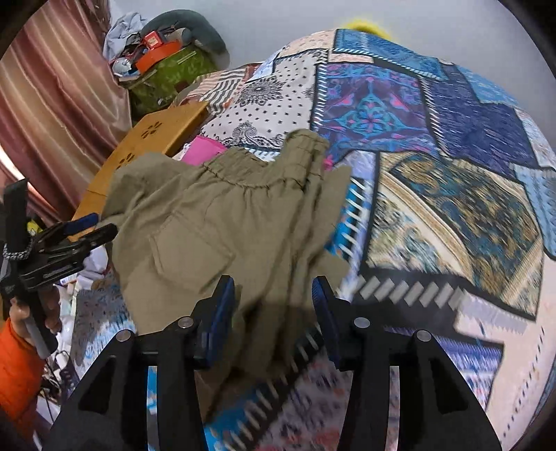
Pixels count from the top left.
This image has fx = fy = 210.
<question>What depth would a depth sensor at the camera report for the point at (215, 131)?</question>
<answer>Roughly 35.0 centimetres from the viewpoint.</answer>
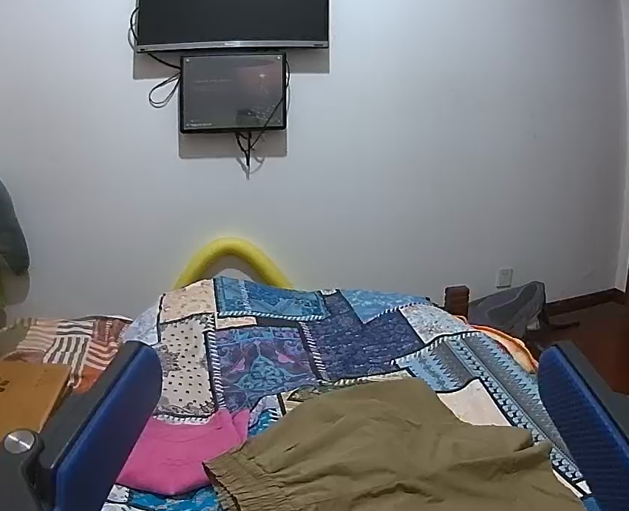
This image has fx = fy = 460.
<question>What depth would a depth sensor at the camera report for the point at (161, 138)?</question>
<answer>Roughly 159.5 centimetres from the viewpoint.</answer>
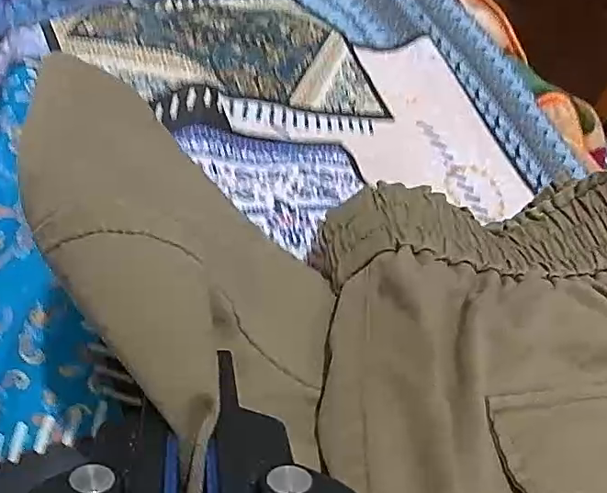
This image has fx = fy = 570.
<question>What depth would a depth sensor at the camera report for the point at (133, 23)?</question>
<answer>Roughly 33.2 centimetres from the viewpoint.</answer>
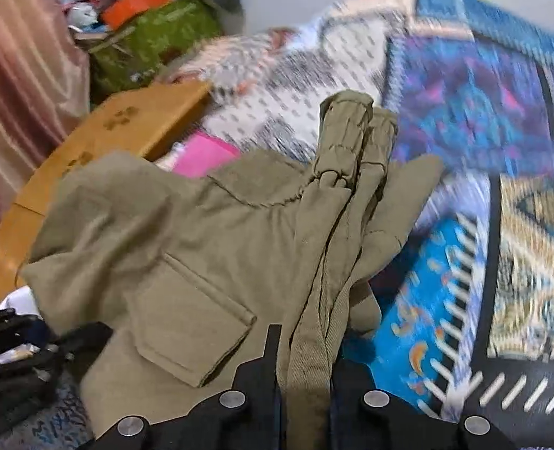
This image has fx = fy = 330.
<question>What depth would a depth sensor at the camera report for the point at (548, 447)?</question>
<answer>Roughly 6.4 centimetres from the viewpoint.</answer>
